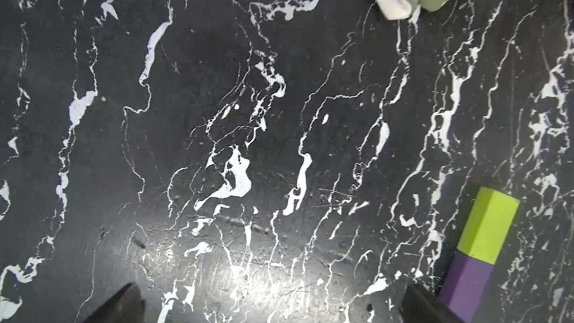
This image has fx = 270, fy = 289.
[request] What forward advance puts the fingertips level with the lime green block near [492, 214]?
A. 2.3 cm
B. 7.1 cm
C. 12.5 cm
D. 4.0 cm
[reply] C. 12.5 cm
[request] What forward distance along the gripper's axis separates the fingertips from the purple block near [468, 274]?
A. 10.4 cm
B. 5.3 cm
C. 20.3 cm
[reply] A. 10.4 cm
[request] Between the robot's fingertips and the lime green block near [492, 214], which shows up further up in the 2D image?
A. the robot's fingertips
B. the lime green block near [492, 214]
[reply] B. the lime green block near [492, 214]
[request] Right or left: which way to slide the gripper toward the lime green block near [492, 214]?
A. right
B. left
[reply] A. right
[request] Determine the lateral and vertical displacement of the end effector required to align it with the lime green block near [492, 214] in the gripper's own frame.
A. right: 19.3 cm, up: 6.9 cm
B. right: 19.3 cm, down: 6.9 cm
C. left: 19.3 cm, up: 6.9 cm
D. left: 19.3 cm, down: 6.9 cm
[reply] B. right: 19.3 cm, down: 6.9 cm
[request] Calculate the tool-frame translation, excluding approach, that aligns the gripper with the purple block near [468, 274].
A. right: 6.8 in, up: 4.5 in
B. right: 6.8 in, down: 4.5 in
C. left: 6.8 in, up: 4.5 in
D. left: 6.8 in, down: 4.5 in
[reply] B. right: 6.8 in, down: 4.5 in
